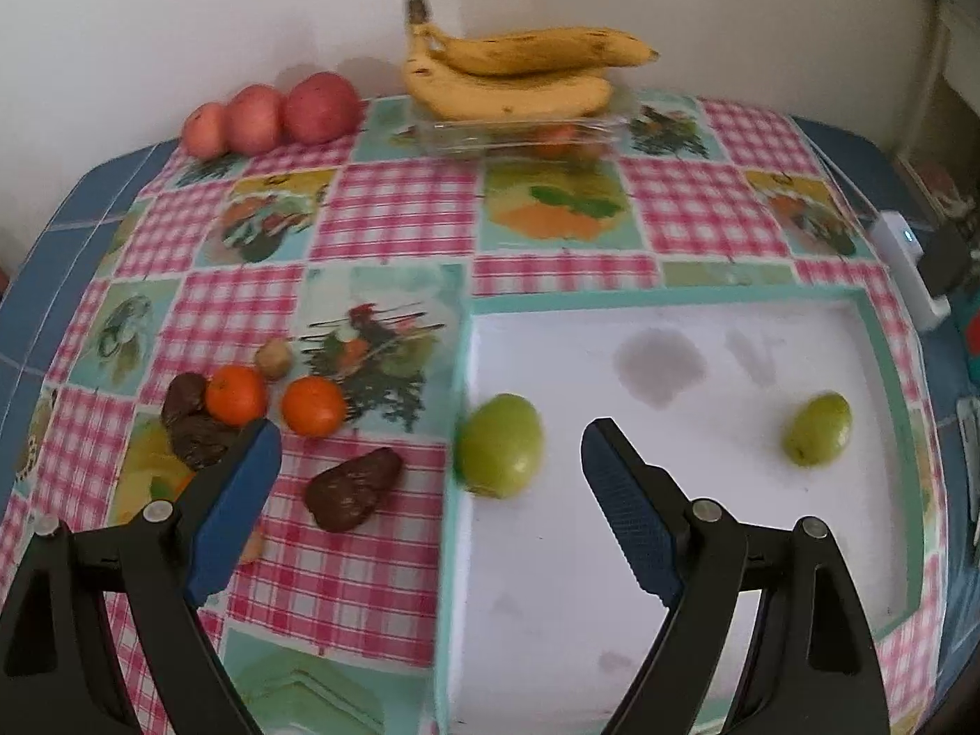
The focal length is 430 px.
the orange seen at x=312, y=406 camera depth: 0.220 metres
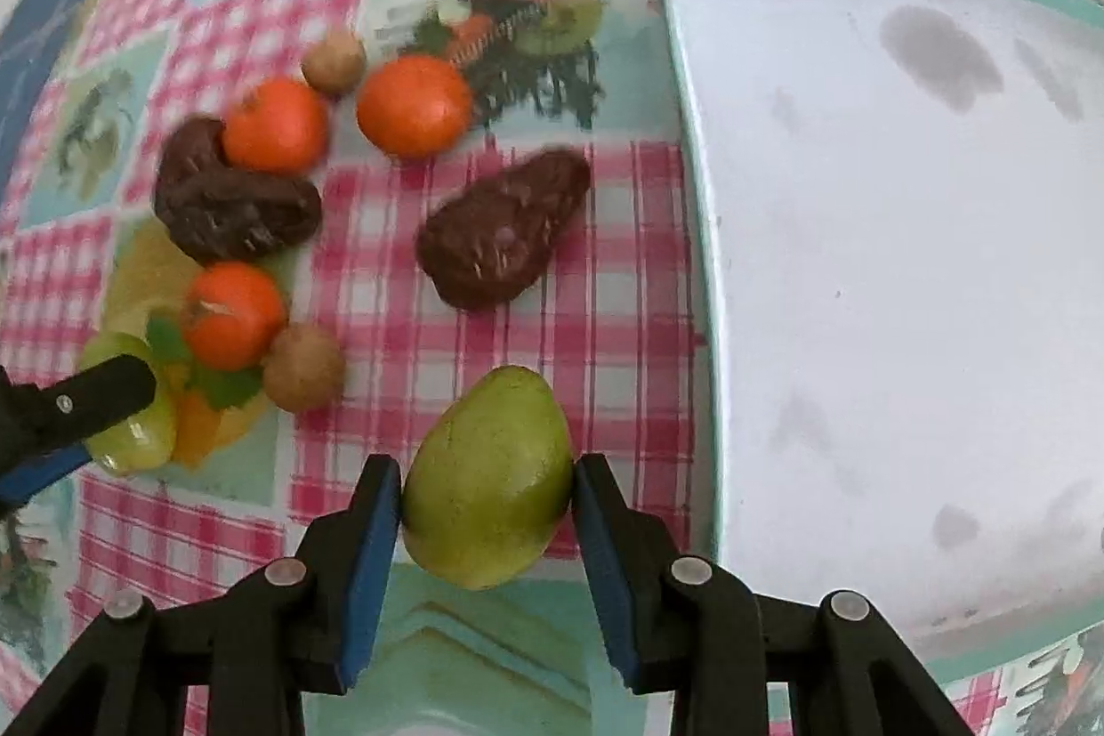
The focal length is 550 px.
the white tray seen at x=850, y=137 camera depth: 0.137 metres
